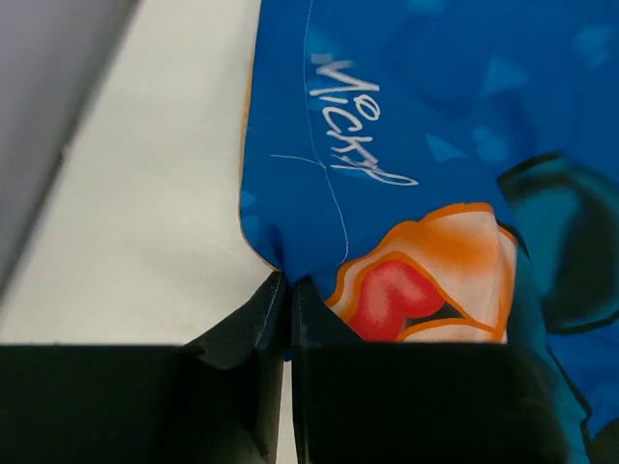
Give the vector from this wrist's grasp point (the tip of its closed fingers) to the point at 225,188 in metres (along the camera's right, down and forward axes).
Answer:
(-0.060, -0.058, 0.160)

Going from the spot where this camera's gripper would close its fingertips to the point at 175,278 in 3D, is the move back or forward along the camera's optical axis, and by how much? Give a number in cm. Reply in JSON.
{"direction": "forward", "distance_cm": 15.3}

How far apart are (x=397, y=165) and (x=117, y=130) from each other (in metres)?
0.226

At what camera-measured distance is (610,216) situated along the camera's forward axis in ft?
0.928

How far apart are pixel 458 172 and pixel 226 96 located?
19.5 cm

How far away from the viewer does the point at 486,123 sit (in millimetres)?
278

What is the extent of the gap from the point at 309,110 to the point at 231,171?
81 millimetres

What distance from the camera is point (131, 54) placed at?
0.312 metres

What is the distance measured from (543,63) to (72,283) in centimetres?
39.9

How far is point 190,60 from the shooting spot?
1.031 feet

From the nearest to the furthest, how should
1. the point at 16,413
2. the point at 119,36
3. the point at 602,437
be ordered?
the point at 16,413, the point at 602,437, the point at 119,36

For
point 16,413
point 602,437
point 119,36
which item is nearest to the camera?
point 16,413

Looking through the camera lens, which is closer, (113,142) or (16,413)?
(16,413)

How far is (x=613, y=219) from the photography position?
28.3 cm

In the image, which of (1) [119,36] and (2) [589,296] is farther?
(1) [119,36]

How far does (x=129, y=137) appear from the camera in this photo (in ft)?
1.009

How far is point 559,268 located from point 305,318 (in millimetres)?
272

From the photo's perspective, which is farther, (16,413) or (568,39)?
(568,39)

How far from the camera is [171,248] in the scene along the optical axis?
0.998 ft

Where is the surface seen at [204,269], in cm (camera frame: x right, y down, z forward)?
(-8.1, 2.5, 30.4)

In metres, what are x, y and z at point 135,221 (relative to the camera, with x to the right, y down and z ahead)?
(-0.137, -0.013, 0.304)

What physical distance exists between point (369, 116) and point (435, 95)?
0.052 meters

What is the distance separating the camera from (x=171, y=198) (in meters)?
0.306

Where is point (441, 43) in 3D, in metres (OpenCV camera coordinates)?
(0.100, -0.143, 0.276)

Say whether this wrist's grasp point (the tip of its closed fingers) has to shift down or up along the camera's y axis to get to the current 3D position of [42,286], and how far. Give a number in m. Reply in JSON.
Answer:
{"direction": "down", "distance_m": 0.021}

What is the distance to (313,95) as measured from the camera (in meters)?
0.281

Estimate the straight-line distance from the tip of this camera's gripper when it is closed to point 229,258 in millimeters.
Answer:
166
